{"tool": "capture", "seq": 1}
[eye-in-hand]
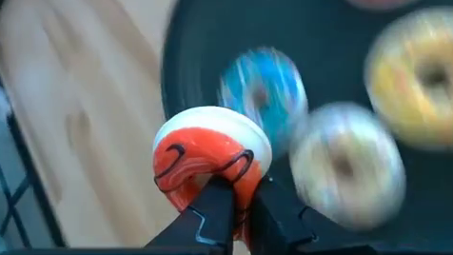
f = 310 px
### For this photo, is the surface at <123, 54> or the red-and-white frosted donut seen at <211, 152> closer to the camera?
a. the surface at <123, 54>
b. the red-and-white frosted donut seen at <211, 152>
b

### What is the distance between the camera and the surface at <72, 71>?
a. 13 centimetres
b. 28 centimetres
b

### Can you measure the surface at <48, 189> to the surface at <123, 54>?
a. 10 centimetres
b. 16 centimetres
b

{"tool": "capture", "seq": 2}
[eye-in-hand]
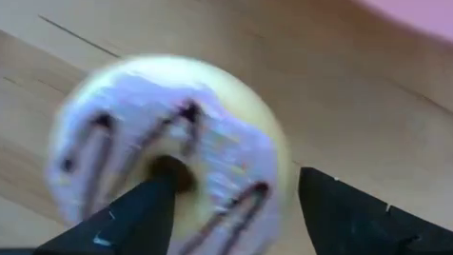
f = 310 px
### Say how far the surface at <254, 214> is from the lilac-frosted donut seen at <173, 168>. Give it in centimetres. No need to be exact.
3 centimetres.

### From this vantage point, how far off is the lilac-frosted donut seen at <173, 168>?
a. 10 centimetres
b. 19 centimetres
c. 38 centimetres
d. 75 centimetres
a

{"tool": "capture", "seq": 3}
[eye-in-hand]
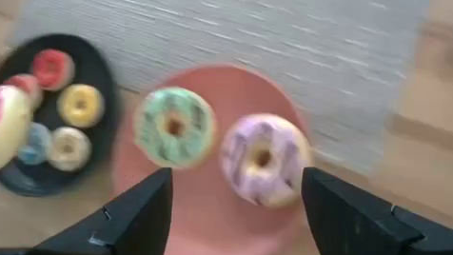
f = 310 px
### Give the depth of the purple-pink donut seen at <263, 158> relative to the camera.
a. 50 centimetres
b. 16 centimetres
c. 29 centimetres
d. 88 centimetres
c

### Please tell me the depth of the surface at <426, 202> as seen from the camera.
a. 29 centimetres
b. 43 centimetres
a

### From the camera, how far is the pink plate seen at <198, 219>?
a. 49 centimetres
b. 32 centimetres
b

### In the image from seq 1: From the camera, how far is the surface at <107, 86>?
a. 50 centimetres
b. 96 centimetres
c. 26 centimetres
c

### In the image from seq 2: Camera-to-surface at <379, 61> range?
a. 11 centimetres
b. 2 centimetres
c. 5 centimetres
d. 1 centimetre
a

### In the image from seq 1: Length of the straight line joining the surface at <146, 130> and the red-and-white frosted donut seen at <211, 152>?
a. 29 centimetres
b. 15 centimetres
b

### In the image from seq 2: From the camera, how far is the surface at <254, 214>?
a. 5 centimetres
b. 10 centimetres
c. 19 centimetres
b

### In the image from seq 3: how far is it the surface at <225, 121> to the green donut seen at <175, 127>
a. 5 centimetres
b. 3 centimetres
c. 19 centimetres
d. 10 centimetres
a

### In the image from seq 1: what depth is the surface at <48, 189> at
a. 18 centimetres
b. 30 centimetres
b

